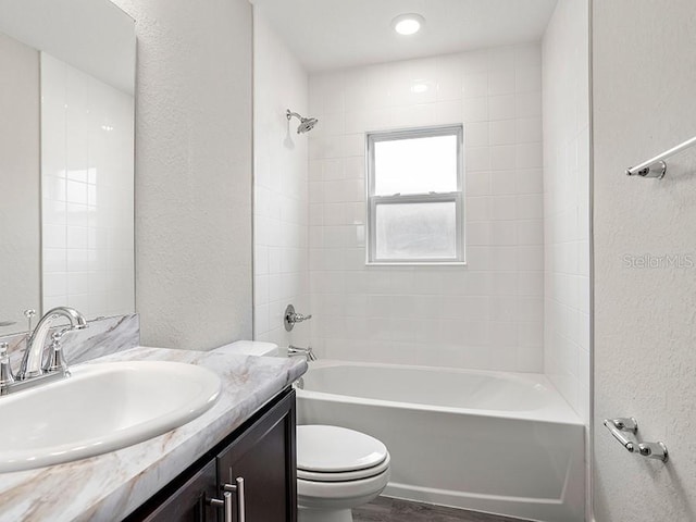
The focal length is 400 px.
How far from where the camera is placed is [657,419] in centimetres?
109

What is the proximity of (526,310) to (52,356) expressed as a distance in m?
2.44

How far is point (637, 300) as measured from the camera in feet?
4.01

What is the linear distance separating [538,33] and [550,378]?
208 centimetres

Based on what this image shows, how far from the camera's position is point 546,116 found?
237 centimetres

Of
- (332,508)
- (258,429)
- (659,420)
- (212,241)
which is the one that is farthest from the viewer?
(212,241)

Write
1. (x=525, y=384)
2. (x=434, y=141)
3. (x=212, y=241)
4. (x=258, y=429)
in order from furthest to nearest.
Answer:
(x=434, y=141) → (x=525, y=384) → (x=212, y=241) → (x=258, y=429)

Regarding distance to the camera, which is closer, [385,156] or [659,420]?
[659,420]

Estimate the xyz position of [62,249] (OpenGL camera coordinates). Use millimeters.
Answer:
(-807, 32, -1116)

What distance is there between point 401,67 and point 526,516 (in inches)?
106

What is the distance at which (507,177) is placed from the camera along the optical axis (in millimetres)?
2537

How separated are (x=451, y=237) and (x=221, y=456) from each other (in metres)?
2.27

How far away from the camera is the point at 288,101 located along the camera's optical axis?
2.60m

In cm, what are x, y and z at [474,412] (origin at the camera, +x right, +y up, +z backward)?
(60, -71, -186)

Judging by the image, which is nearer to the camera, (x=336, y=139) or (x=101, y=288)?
(x=101, y=288)

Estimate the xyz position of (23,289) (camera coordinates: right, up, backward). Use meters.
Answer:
(-0.83, -0.07, -1.01)

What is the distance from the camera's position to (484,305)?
2.60m

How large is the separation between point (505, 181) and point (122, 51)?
2154 millimetres

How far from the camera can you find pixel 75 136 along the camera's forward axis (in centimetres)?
115

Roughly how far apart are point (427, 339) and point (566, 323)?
2.98 feet

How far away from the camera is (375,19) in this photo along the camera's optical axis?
2258 millimetres

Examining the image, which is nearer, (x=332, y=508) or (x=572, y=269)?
(x=332, y=508)

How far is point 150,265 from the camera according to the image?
1.43 m
